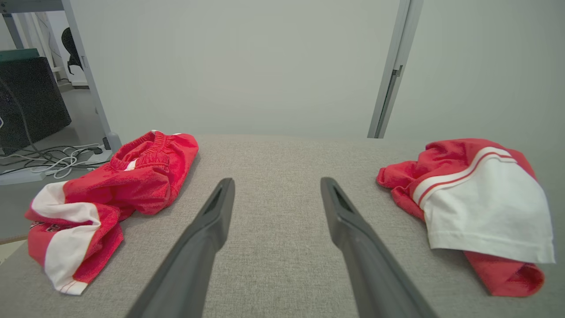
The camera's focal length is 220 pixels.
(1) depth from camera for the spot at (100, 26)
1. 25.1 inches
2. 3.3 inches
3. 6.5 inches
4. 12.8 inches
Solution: 1
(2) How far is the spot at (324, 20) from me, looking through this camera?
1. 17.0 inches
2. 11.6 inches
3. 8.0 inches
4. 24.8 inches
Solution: 4
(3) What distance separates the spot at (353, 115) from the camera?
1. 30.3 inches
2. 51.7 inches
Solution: 1
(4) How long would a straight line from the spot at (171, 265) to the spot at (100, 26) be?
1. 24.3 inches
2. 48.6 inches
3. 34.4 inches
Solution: 3
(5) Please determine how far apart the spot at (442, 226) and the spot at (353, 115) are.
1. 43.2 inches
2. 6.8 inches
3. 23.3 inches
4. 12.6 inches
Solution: 3
